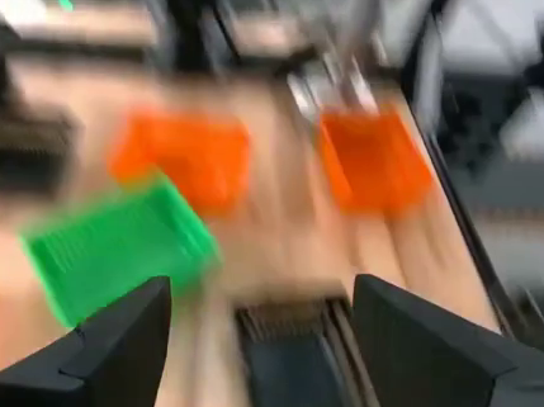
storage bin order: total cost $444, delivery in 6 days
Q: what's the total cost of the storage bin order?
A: $444
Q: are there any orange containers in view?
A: yes, there are
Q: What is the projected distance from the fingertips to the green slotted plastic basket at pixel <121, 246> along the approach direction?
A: Around 330 mm forward.
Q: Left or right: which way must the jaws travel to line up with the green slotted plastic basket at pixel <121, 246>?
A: Left, as far as I can tell.
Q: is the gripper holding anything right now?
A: no, its fingers are open and there's nothing held between them.
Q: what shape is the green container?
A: it's roughly rectangular.
